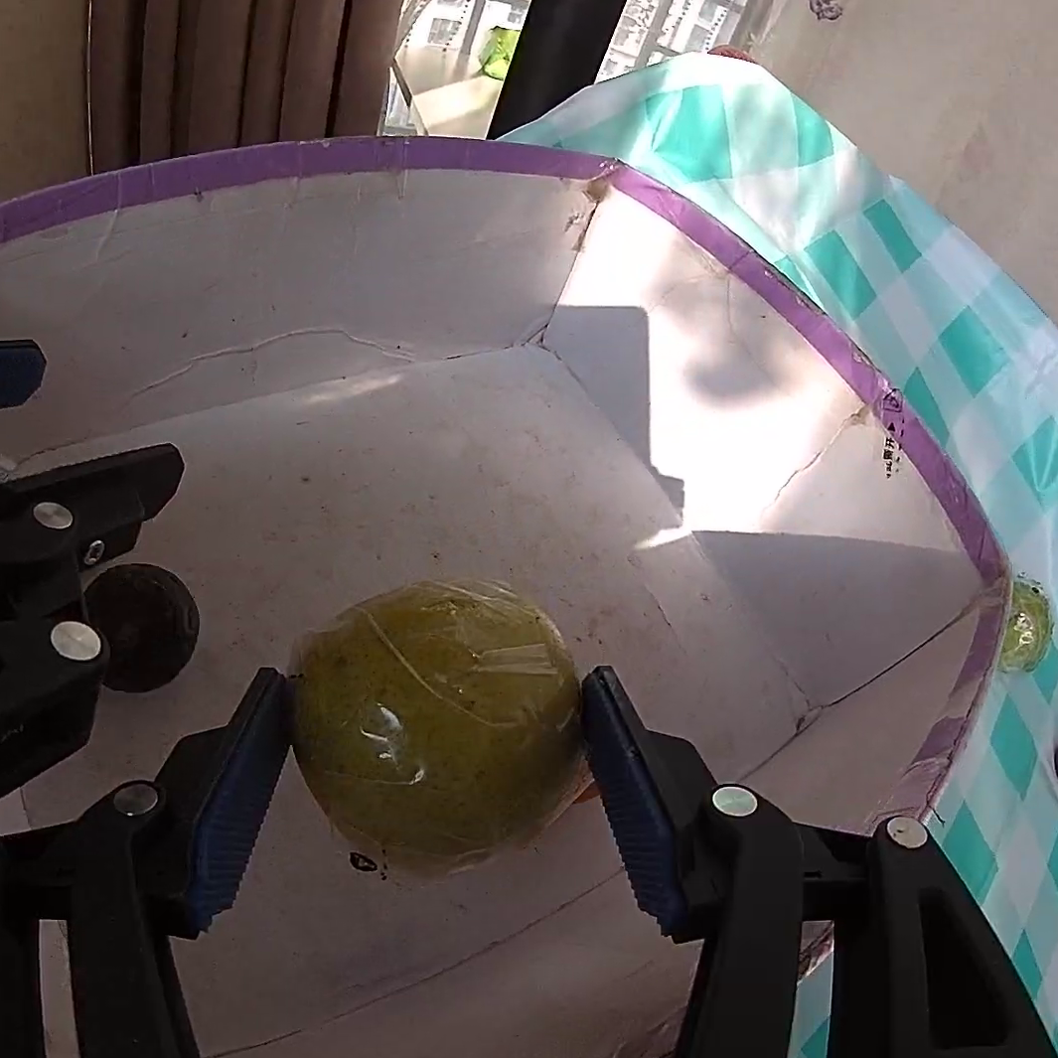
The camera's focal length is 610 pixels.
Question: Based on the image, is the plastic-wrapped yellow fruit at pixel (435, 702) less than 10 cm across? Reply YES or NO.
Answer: YES

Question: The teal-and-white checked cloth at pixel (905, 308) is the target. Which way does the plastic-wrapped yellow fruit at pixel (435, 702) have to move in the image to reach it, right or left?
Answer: right

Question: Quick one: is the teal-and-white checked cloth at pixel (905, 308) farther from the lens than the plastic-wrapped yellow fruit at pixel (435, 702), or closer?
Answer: farther

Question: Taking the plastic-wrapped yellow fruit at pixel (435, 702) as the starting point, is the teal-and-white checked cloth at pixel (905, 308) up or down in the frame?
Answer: up

